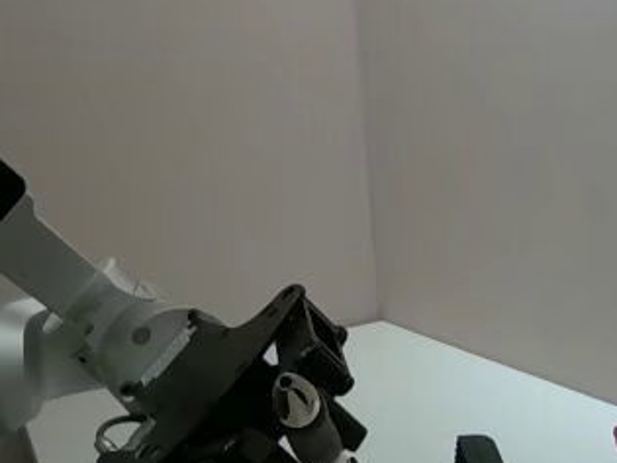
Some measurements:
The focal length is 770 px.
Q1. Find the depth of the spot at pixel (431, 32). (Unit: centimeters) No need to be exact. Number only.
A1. 83

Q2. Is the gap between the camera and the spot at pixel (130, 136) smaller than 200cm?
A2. Yes.

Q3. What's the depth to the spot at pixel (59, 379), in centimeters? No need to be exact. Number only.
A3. 43

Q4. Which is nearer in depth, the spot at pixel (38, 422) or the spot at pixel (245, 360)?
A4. spot at pixel (245, 360)

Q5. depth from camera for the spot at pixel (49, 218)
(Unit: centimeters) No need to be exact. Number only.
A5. 82

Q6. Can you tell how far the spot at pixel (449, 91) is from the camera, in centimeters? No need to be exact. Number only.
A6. 82

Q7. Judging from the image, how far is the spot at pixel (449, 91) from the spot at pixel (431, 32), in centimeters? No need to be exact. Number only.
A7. 7

